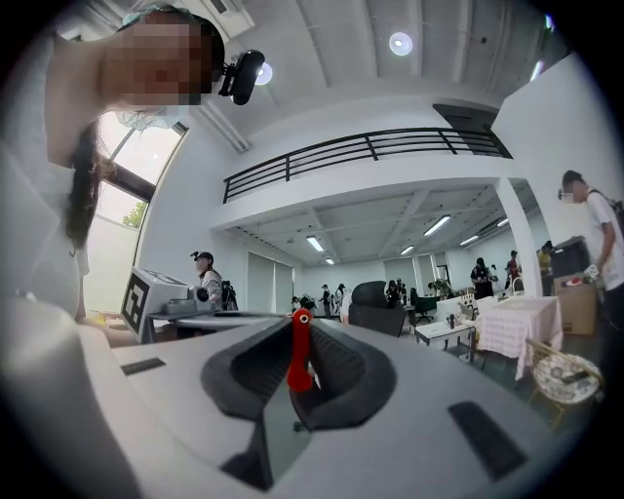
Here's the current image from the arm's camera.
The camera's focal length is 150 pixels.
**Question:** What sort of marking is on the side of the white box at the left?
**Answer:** It has a black-and-white square marker pattern, like a printed fiducial tag.

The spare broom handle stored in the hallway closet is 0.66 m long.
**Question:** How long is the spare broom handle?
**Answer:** 0.66 m

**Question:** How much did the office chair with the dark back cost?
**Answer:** The photo can't tell us what the chair cost.

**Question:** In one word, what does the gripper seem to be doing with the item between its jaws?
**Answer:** Holding

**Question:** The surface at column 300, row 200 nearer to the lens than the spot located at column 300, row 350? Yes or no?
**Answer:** No.

